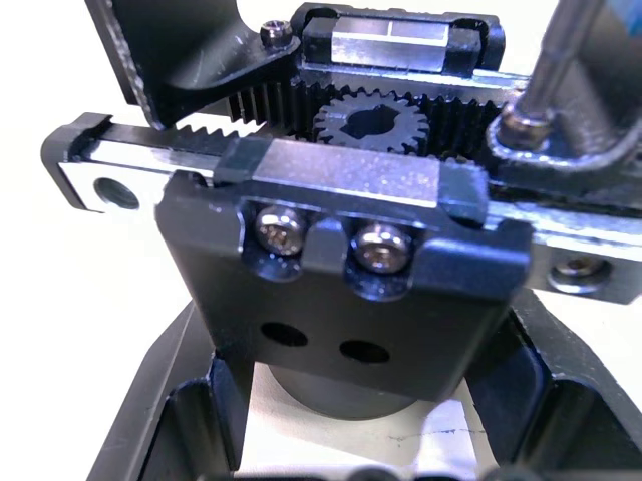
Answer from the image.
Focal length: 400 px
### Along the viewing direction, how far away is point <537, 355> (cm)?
6.0 cm.

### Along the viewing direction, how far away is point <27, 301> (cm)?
10.6 cm.

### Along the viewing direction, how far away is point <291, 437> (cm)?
8.3 cm.

